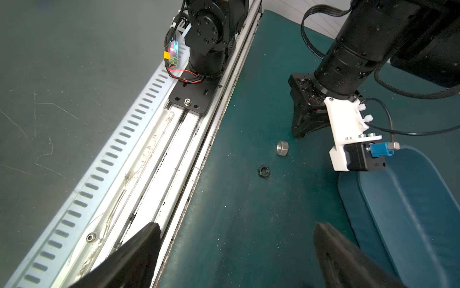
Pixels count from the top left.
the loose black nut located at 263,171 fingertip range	20 centimeters.
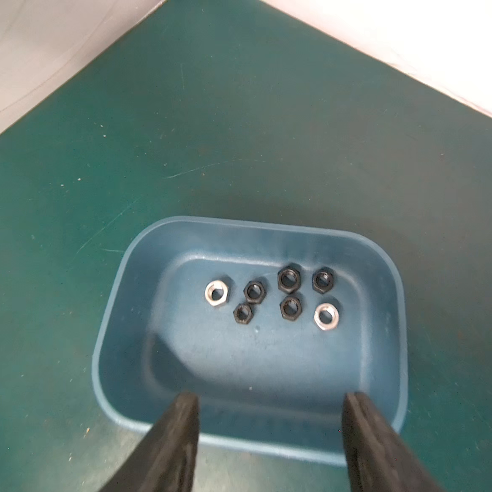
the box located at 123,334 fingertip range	21 centimeters.
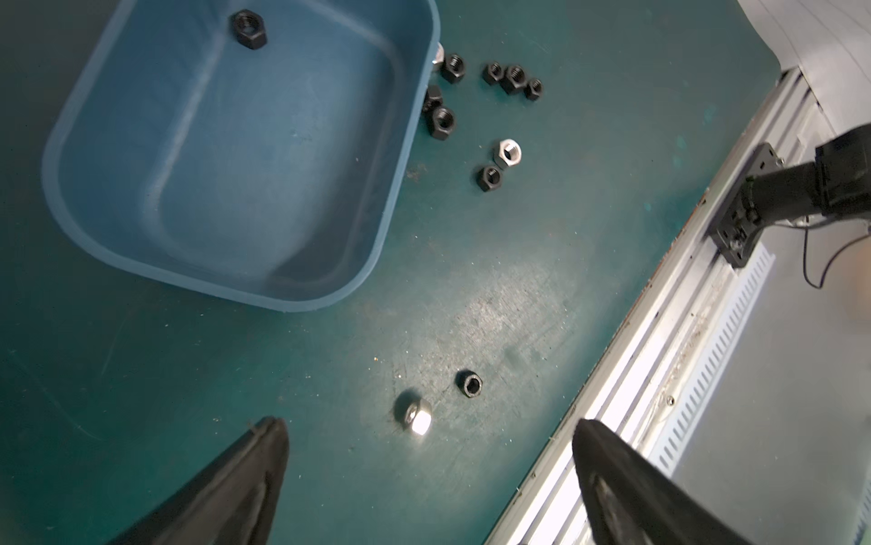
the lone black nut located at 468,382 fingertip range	18 centimeters.
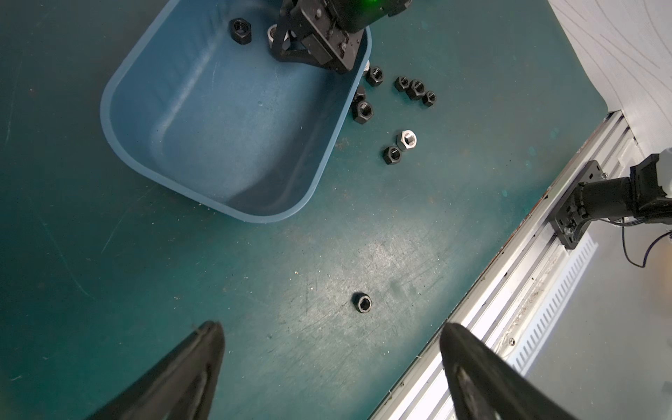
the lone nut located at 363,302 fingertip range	19 centimeters.
